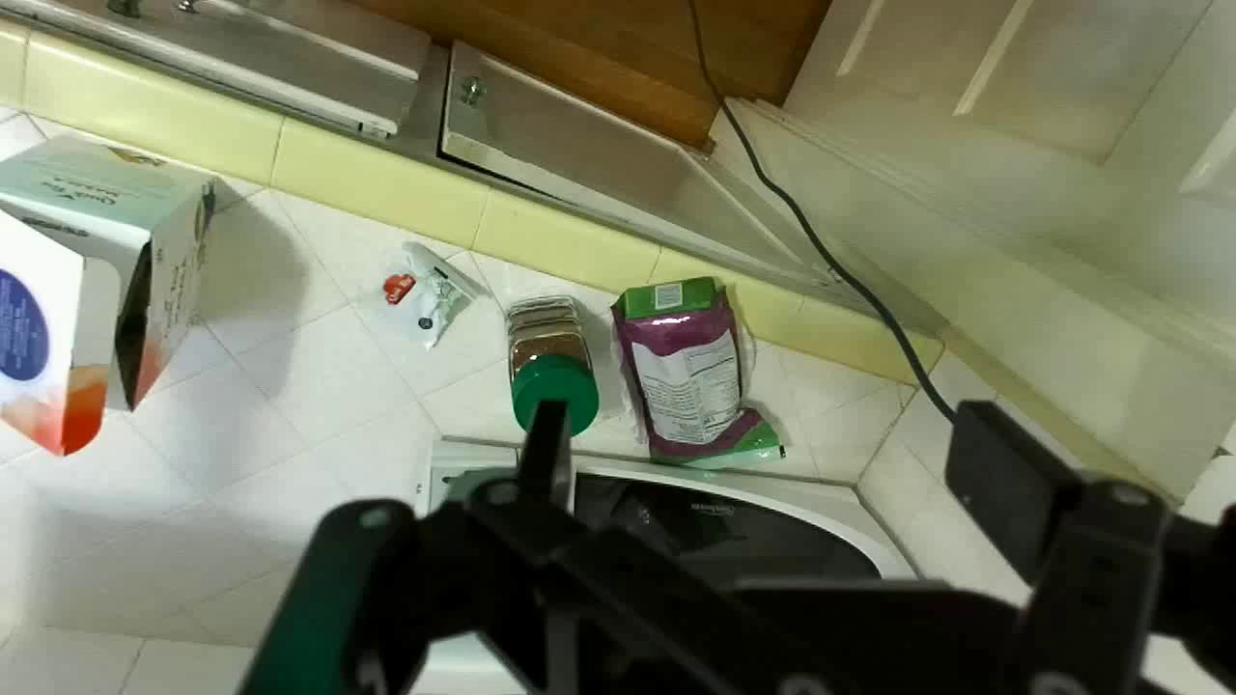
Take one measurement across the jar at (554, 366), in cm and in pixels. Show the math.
Actual size ≈ 6.5 cm
Endpoints: (509, 372), (591, 362)
Size in pixels = √((591 - 509)² + (372 - 362)²) = 83 px
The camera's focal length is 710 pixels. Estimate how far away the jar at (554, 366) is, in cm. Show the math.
Depth = focal length × actual size / size in pixels = 710 × 6.5 / 83 = 55.6 cm
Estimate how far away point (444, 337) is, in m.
0.630
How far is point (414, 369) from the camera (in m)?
0.640
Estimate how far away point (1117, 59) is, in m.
0.771
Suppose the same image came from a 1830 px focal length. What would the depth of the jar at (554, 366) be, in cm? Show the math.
Depth = focal length × actual size / size in pixels = 1830 × 6.5 / 83 = 143.3 cm
